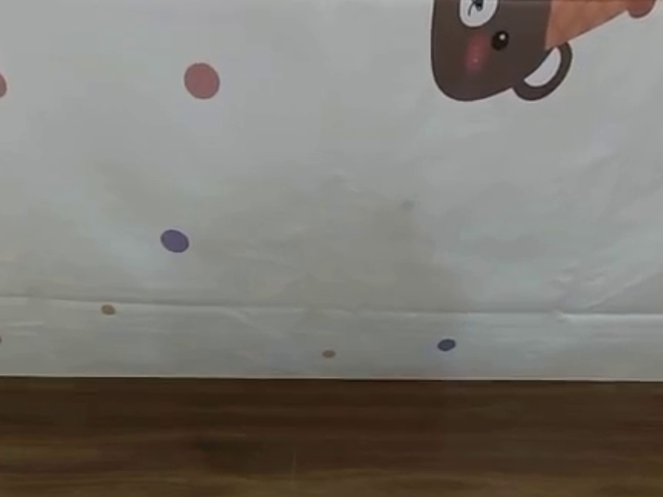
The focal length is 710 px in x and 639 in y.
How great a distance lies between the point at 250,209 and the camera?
0.486 meters

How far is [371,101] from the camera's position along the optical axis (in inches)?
16.97

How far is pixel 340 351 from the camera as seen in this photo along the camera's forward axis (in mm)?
597

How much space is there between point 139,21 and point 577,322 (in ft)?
1.296

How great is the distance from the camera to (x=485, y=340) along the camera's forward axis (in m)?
0.585

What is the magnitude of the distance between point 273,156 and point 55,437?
315mm

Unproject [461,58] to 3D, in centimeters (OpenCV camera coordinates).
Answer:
(7.3, -11.7, 41.1)

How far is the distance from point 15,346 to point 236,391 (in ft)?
0.619

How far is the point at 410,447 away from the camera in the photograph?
0.560 m

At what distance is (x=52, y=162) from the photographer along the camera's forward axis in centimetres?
46.0

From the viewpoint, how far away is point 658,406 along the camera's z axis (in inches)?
24.42

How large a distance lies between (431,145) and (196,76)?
148 mm

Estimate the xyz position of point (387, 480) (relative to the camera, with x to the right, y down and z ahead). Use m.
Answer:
(0.042, 0.197, 0.527)

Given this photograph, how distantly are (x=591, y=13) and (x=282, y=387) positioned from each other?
0.410 m

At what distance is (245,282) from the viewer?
21.19 inches

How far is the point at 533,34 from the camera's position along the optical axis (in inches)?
16.05

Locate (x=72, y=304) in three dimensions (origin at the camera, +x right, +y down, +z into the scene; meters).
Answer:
(-0.200, 0.049, 0.552)
